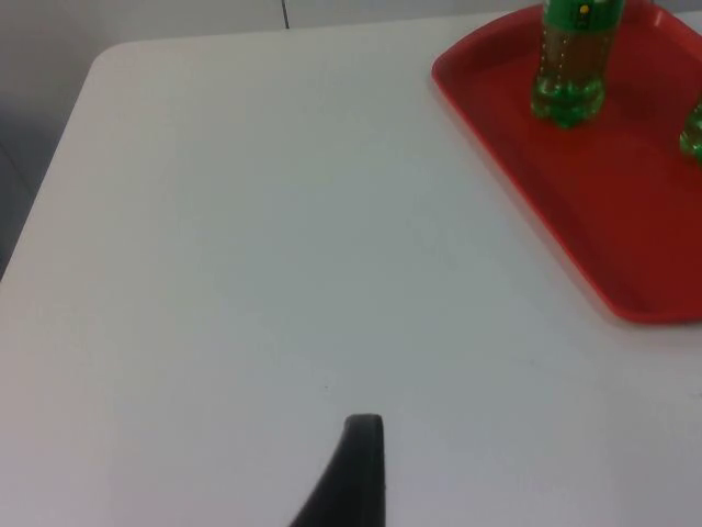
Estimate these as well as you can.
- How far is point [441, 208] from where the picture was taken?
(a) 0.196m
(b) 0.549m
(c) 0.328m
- b
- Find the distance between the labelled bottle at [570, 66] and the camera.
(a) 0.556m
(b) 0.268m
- a
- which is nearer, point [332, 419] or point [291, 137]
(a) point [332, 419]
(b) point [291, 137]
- a
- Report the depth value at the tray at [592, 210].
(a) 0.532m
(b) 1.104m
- a
